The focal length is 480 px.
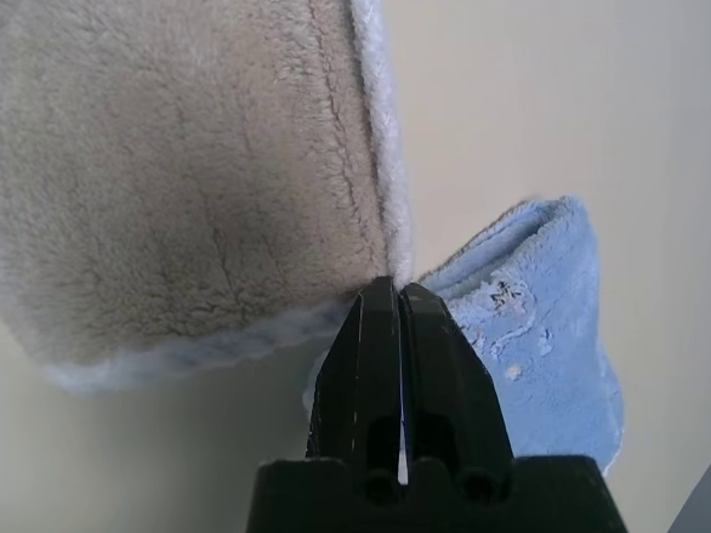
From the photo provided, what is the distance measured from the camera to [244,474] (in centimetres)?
16.7

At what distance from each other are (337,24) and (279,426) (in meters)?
0.135

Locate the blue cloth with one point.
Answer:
[533, 319]

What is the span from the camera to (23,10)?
99mm

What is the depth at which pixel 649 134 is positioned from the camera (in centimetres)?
32.2

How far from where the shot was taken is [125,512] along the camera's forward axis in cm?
14.3

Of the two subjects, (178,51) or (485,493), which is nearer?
(485,493)

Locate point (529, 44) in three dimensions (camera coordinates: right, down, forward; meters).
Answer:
(0.083, -0.105, 0.225)

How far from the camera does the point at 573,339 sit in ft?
0.604

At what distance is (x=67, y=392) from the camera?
0.126m

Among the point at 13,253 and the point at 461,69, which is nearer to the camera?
the point at 13,253

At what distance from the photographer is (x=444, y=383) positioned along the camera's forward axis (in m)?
0.089

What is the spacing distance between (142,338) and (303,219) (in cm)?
5.6

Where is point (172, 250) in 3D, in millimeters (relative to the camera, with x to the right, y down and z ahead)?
(-49, -4, 125)

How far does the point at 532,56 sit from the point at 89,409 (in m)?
0.233

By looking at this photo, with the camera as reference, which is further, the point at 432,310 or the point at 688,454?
the point at 688,454

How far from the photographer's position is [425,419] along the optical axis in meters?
0.083

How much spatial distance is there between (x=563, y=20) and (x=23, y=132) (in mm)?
243
